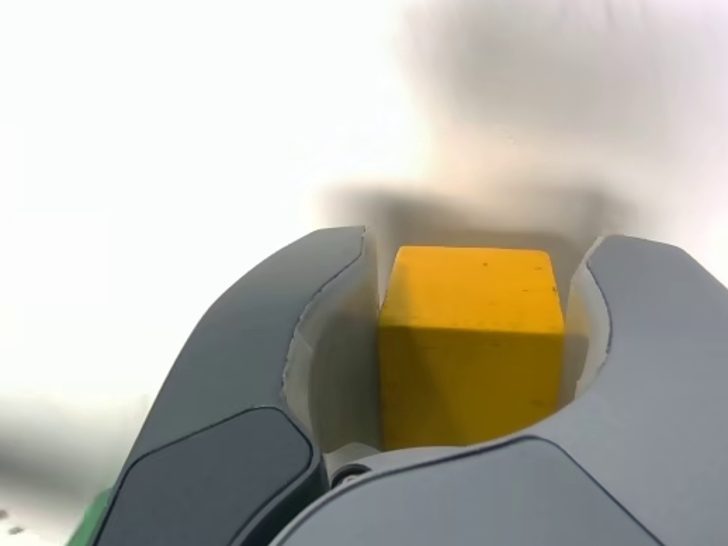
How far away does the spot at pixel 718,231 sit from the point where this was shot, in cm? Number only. 16.3
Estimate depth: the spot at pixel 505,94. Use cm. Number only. 15.3
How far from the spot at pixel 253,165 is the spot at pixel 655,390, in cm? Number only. 14.0
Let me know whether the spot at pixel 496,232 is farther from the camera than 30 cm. No
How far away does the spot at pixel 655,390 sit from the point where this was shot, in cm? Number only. 6.6
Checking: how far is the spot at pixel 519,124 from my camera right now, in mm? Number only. 156
